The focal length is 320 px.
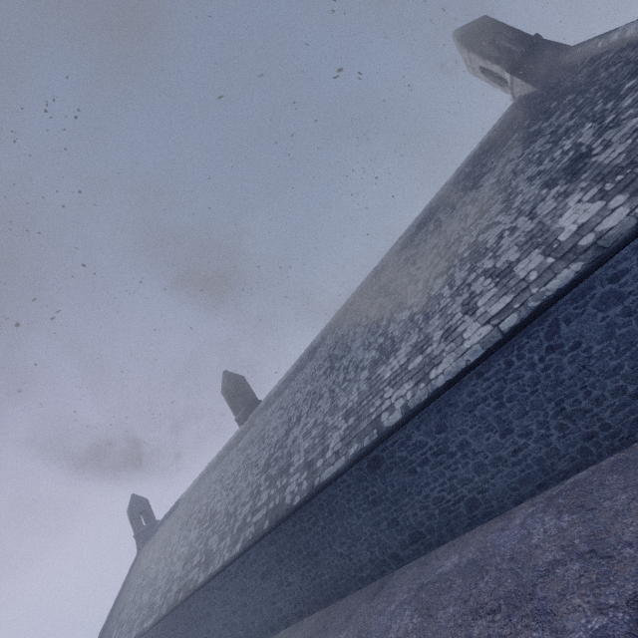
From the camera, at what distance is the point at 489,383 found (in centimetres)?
727

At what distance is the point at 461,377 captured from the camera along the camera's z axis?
747cm

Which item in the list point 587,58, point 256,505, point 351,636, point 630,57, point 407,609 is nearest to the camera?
point 407,609

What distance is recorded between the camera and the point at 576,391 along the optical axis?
20.9 feet

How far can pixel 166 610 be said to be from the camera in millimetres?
15406

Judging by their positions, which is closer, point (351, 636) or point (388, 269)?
point (351, 636)

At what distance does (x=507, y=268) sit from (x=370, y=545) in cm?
847

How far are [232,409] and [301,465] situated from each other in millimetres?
12213

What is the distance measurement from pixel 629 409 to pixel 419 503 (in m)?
5.04

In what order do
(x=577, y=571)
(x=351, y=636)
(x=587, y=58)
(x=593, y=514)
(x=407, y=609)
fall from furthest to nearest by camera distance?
(x=587, y=58) → (x=351, y=636) → (x=407, y=609) → (x=593, y=514) → (x=577, y=571)

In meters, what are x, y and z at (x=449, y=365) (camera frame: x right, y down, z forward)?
(3.20, 1.14, 7.85)

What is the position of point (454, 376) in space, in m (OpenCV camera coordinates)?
(3.19, 1.35, 7.52)

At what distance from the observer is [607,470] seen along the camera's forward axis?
5.79 meters

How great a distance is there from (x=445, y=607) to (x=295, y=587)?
285 inches

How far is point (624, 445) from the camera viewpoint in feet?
19.6

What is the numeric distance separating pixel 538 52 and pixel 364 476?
15285 mm

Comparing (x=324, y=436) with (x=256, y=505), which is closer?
(x=324, y=436)

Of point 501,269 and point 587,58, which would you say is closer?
point 501,269

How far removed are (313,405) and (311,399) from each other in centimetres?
60

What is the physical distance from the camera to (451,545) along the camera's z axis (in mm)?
7621

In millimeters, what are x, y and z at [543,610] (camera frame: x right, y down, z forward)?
(2874, 3728, 4078)

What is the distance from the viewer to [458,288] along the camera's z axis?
30.0 ft

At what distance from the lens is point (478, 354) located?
23.6 ft
